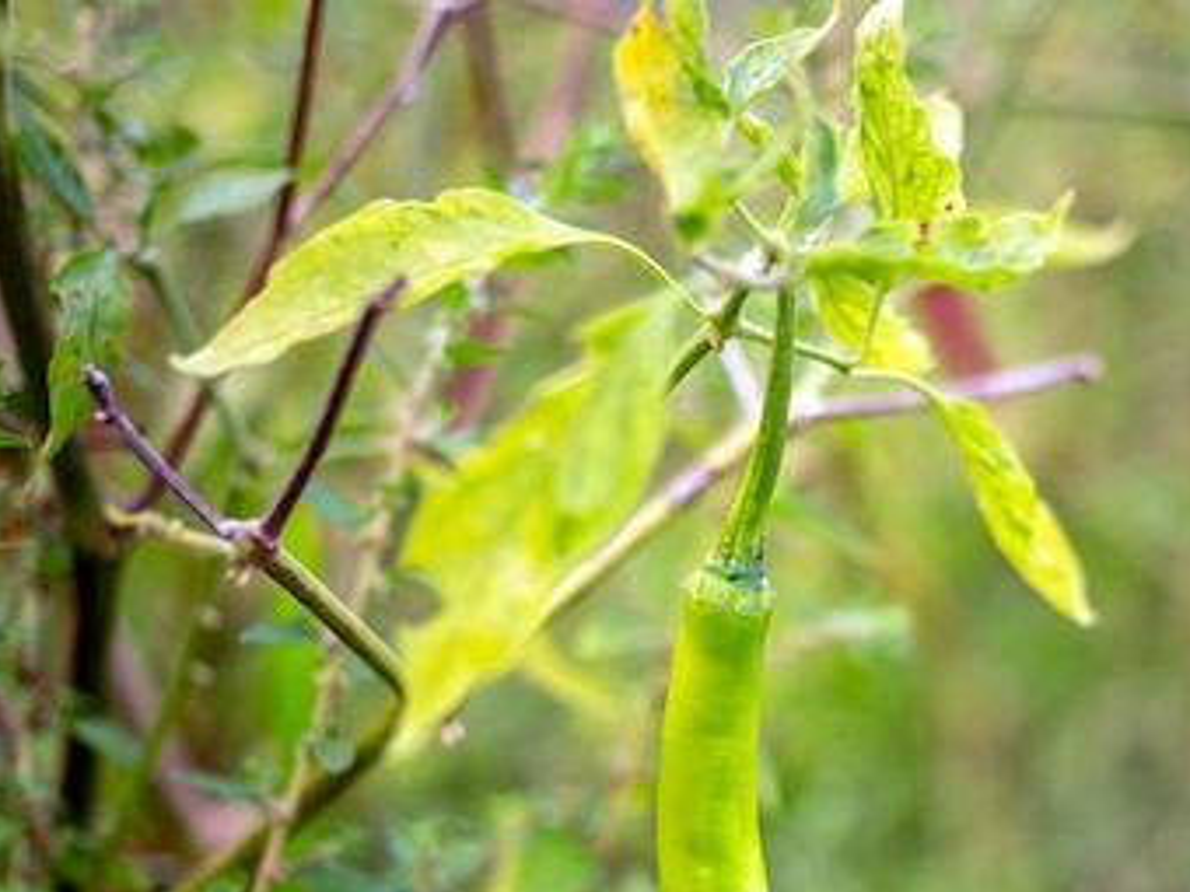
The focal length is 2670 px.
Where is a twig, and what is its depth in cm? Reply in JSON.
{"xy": [796, 418], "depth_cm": 44.8}
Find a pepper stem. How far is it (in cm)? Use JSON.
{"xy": [761, 456], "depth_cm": 33.9}
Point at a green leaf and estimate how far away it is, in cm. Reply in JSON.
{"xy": [533, 508], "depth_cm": 33.1}
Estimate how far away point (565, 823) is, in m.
0.531
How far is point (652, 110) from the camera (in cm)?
33.7
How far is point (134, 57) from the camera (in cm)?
44.5
